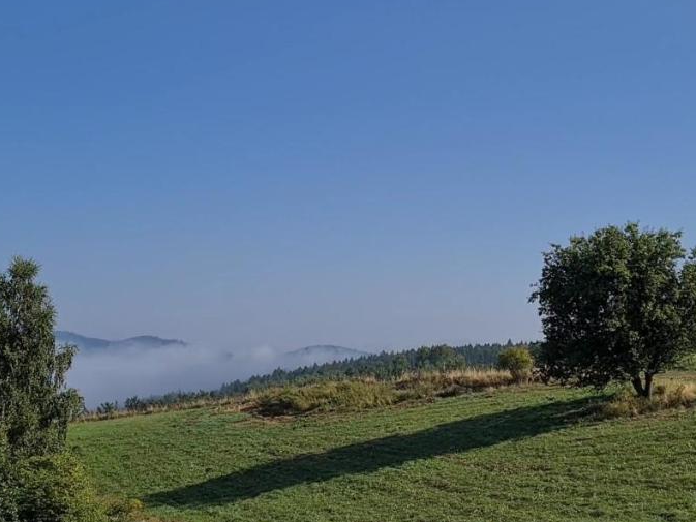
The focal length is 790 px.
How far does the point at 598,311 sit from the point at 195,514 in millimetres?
18937

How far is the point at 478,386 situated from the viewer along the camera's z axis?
168ft

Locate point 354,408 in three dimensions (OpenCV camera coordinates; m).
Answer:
(0.43, 9.31, 49.51)

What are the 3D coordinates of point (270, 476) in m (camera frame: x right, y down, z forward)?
(-3.21, 8.99, 33.00)

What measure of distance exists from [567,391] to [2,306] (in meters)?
29.1

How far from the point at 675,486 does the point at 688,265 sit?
14575 millimetres

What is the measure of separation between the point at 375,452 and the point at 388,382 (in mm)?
23577

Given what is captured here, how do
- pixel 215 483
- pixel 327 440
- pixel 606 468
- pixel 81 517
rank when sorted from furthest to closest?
1. pixel 327 440
2. pixel 215 483
3. pixel 606 468
4. pixel 81 517

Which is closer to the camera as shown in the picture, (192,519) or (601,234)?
(192,519)

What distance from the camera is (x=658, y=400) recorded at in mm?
34547

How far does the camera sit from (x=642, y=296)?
112ft

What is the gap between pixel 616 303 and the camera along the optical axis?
34.1 m

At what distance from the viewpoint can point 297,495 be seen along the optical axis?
2872 cm

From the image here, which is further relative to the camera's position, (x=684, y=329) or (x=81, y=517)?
(x=684, y=329)

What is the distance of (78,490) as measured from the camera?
22046 millimetres

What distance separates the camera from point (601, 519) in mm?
21068

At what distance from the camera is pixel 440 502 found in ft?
83.3

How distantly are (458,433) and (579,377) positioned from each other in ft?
20.0

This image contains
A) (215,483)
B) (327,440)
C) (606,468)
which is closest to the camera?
(606,468)

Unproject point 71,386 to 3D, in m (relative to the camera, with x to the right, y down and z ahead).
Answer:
(-11.84, 5.39, 34.39)

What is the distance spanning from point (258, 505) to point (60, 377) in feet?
38.0

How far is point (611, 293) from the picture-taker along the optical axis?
112 feet

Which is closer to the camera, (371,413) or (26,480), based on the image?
(26,480)
